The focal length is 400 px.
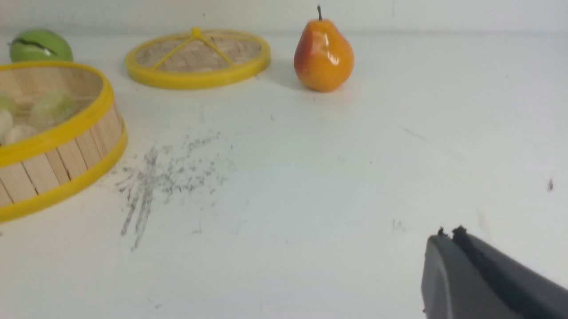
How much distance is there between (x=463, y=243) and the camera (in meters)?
0.11

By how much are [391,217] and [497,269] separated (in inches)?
8.55

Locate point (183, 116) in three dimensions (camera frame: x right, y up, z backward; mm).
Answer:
(-114, 54, -452)

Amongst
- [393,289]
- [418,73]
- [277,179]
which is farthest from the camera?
[418,73]

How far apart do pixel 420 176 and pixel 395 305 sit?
13.7cm

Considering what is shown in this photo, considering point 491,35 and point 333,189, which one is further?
point 491,35

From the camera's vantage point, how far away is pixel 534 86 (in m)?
0.48

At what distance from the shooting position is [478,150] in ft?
1.24

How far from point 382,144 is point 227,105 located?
0.19 m

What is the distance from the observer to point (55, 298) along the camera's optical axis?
0.842 feet

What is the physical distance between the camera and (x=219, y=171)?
0.36 metres

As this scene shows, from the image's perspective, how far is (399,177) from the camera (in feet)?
1.15

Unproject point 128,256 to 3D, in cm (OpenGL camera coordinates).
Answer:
(-11.0, -6.5, -28.5)

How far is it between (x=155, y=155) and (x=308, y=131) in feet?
0.51

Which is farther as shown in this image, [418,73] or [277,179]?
[418,73]

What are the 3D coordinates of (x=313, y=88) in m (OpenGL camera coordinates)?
(0.035, 0.092, -0.488)

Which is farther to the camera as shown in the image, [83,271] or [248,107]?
[248,107]

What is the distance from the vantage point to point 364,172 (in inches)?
14.13

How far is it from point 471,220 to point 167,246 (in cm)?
22.6

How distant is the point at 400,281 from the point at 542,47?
1.651 ft

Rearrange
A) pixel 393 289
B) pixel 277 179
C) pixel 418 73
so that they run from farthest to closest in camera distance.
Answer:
pixel 418 73 > pixel 277 179 > pixel 393 289

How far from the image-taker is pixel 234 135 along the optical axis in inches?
16.42

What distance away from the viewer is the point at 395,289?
256 millimetres
